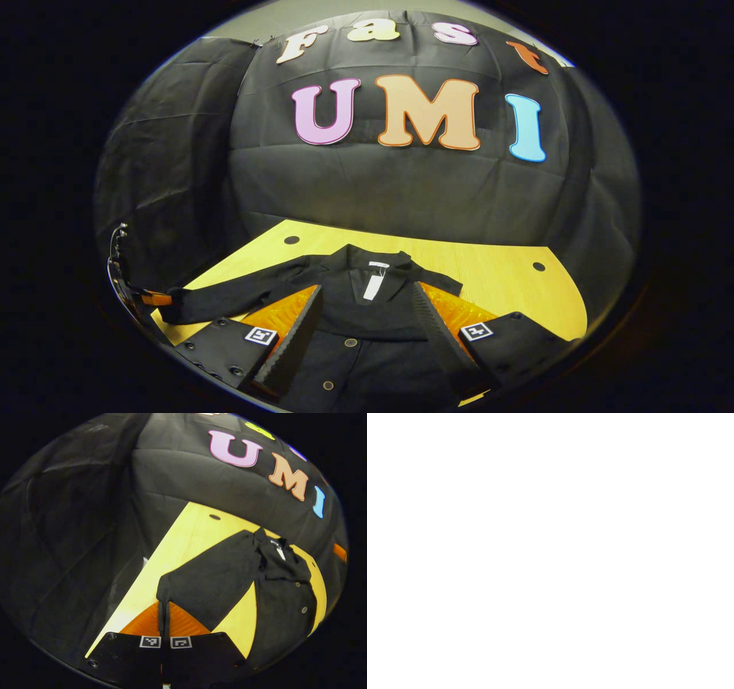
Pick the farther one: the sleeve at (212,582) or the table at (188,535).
the table
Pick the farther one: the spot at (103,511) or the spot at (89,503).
the spot at (103,511)
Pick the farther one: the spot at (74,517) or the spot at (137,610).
the spot at (74,517)
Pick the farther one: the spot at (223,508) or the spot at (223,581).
the spot at (223,508)
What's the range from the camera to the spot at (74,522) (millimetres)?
262 millimetres
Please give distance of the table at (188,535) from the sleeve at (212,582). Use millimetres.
178 millimetres
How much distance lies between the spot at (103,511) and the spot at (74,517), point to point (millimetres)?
185 millimetres
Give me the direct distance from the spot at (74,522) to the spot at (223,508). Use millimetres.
719 millimetres
